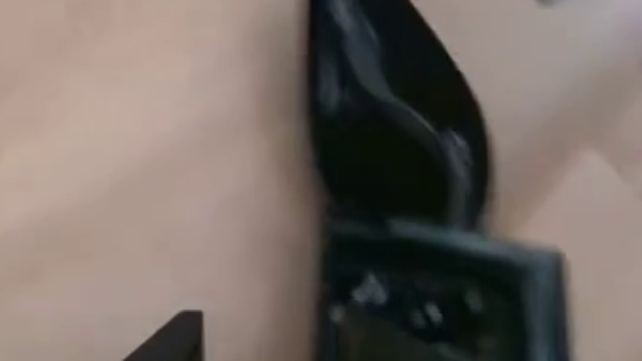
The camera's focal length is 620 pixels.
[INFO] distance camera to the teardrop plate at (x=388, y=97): 0.159 m
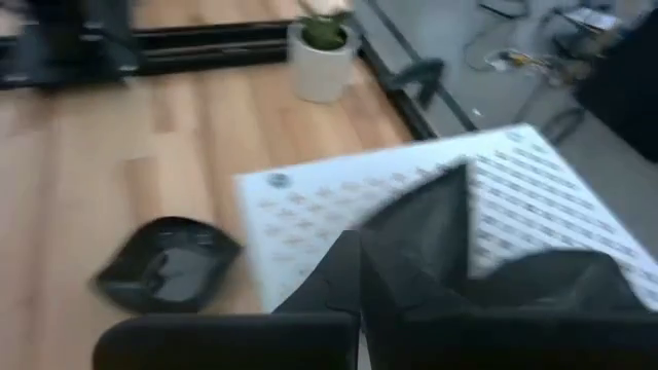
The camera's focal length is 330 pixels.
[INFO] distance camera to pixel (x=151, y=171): 0.327 m
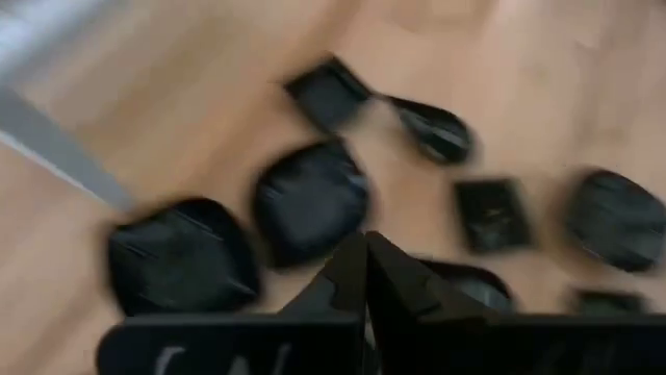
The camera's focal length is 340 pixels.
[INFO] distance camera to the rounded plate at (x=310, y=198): 0.237 m
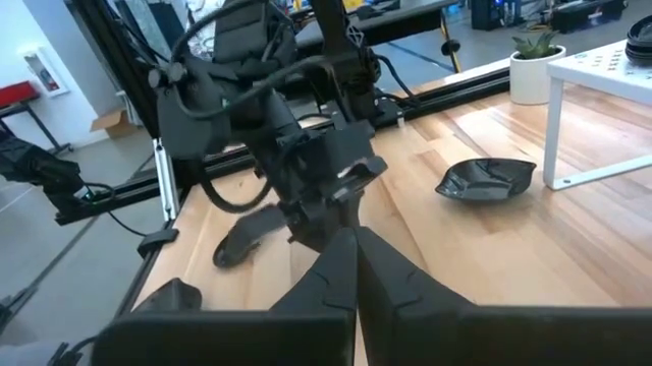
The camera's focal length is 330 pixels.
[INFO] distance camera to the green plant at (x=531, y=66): 0.505 m
